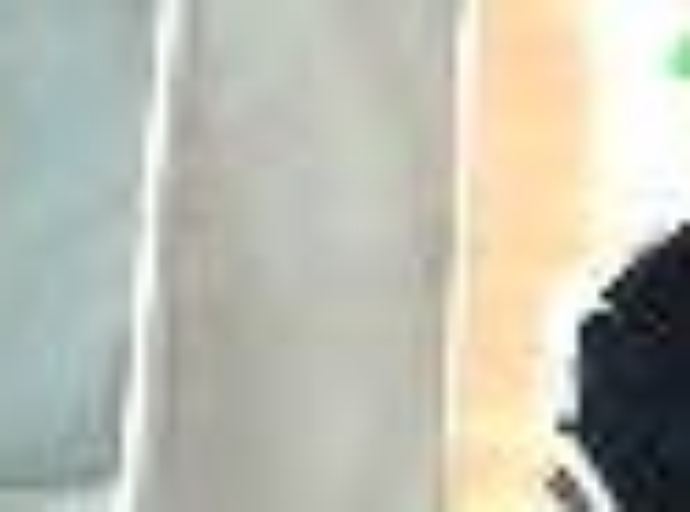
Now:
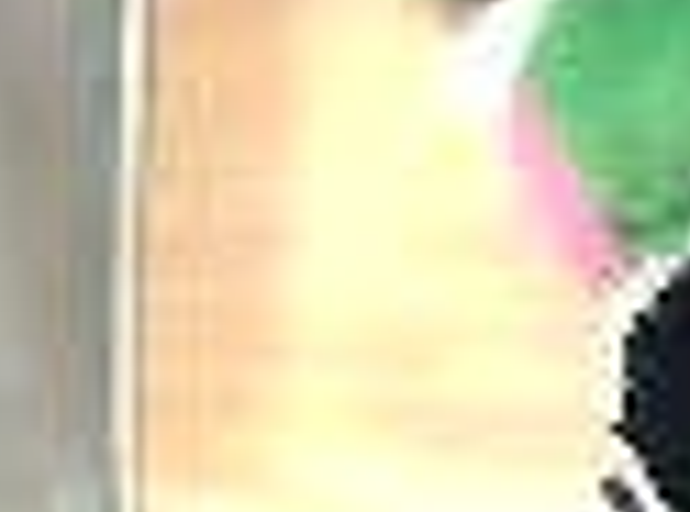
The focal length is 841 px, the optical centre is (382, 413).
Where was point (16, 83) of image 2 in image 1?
[402, 133]
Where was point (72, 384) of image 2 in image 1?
[419, 342]
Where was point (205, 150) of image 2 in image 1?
[518, 188]
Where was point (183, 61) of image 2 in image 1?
[497, 131]
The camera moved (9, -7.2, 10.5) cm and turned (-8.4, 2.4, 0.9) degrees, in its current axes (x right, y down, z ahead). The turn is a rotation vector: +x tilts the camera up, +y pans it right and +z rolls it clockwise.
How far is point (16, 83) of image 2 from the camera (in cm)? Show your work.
Match in image 1: (402, 133)
Lens distortion: too large to triangulate
Estimated depth ≈ 20.6 cm
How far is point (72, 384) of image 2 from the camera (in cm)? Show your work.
Match in image 1: (419, 342)
Lens distortion: too large to triangulate
Estimated depth ≈ 23.7 cm
